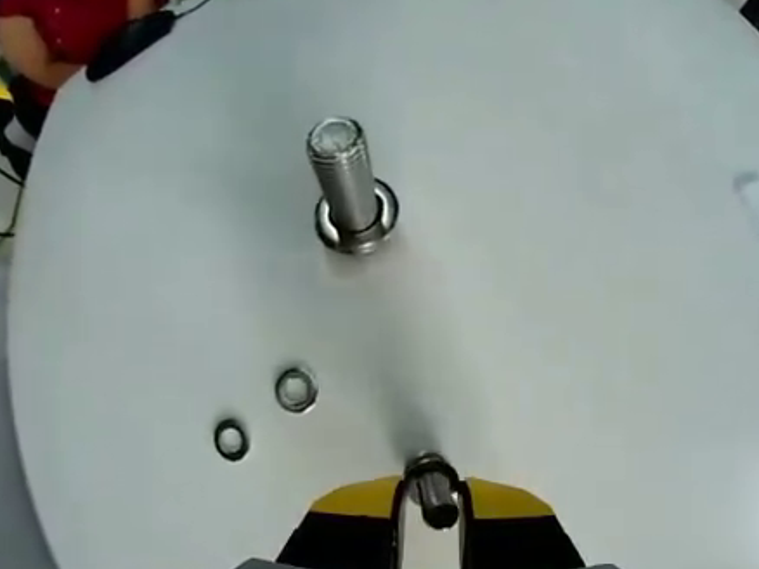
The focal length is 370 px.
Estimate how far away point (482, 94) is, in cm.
18.9
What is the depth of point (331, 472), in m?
0.145
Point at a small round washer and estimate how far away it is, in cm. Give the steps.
Location: (295, 387)
Opposite edges: (286, 370), (305, 409)
Apparent span = √((305 − 286)² + (409 − 370)²) = 43 px
Real span ≈ 1.9 cm
Distance from the camera = focal length × real span / apparent span = 370 × 1.9 / 43 = 16.3 cm
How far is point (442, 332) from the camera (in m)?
0.158
